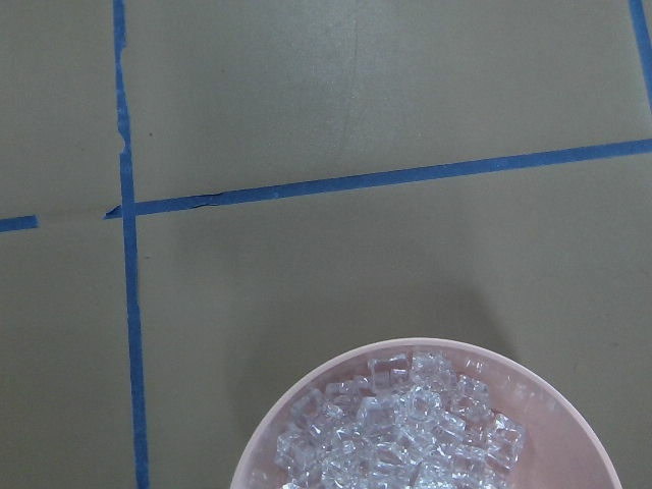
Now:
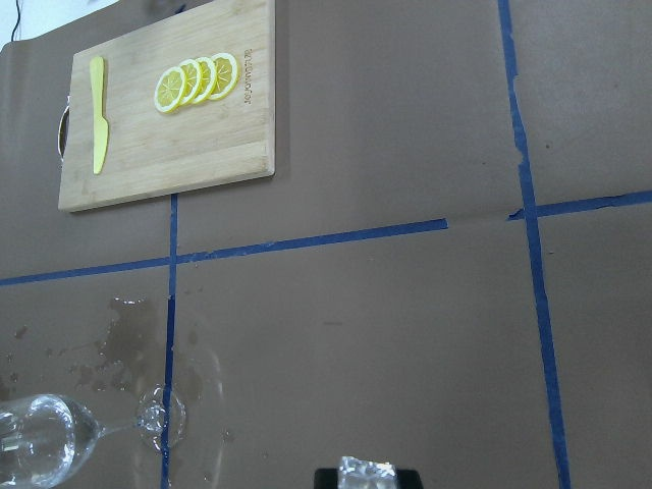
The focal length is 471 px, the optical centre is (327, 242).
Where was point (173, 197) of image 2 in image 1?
out of view
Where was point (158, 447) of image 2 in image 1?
out of view
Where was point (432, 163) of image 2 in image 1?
[24, 145]
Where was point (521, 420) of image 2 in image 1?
[104, 450]
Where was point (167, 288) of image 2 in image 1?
out of view
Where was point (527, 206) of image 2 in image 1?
[125, 202]
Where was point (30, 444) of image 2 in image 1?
out of view
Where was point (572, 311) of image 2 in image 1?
[163, 322]
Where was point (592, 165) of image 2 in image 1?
[194, 159]
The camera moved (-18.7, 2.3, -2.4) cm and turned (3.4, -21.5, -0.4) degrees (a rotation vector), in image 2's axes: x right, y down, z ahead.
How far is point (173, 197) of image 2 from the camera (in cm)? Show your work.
Match in image 1: out of view, so can't triangulate
Depth by eye ~ 58.1 cm
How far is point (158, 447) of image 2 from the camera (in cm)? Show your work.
Match in image 1: out of view, so can't triangulate
Depth by eye ~ 52.2 cm
